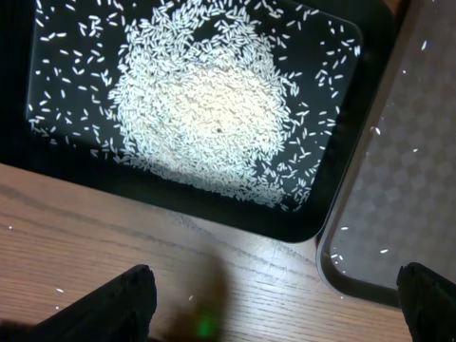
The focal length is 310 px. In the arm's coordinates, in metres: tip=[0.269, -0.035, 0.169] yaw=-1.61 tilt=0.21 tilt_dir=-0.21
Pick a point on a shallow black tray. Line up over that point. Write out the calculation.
Shallow black tray: pixel (3, 17)
Going straight down, the gripper lands at: (266, 158)
Offset right in the picture ≈ -0.186 m
Offset up in the picture ≈ 0.106 m
Picture right, in the arm's axes = (cos(yaw), sin(yaw)) = (cos(-1.61), sin(-1.61)) = (-0.039, -0.999)
Picture up, in the arm's axes = (-sin(yaw), cos(yaw)) = (0.999, -0.039)
Move = offset right × picture right + offset up × picture up = -0.186 × (-0.039, -0.999) + 0.106 × (0.999, -0.039) = (0.113, 0.182) m
Goal = tip + move = (0.269, -0.035) + (0.113, 0.182) = (0.382, 0.147) m
Length of the move = √(0.113² + 0.182²) = 0.214 m
Already lined up (within 0.02 m)? 0.214 ≥ 0.02, so no
